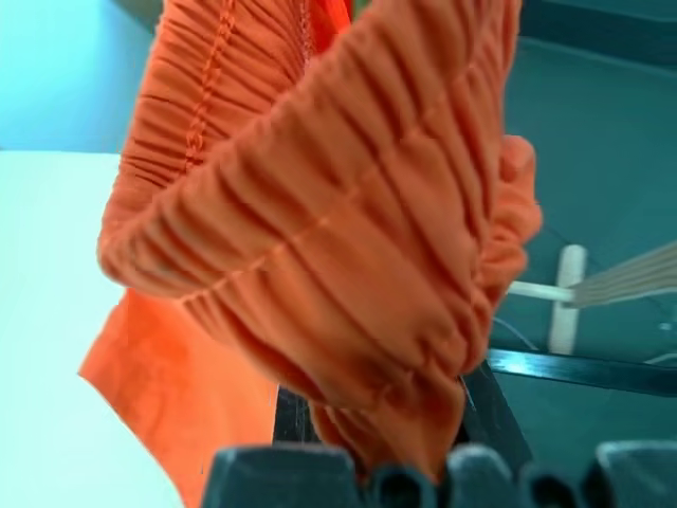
Operator: What's the camera depth reading for point [279, 320] (cm)?
Robot: 7.6 centimeters.
Operator: For this image, determine the depth of point [389, 77]. (Unit: cm)
Robot: 6.7 centimeters.
Operator: What distance is point [443, 94] from the camera at (cm)?
Robot: 7.1 centimeters.
Operator: how far away is point [471, 386] from the camera in this shot
(Unit: cm)
Robot: 7.3 centimeters.
Operator: Along the viewing direction, how far away is point [314, 334] (cm)?
Robot: 7.4 centimeters.
